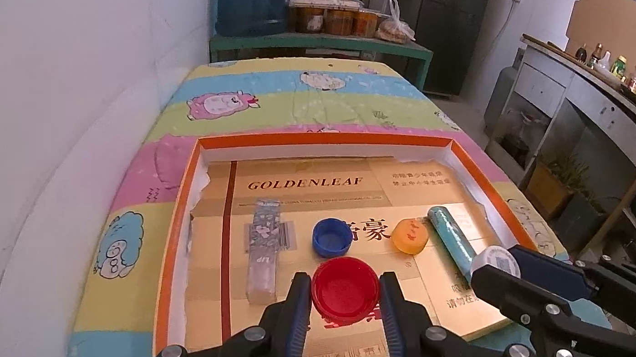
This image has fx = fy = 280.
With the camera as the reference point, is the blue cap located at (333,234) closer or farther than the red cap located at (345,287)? Farther.
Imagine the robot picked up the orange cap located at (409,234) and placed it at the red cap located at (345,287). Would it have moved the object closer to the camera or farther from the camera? Closer.
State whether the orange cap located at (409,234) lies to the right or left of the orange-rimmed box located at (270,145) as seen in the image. Right.
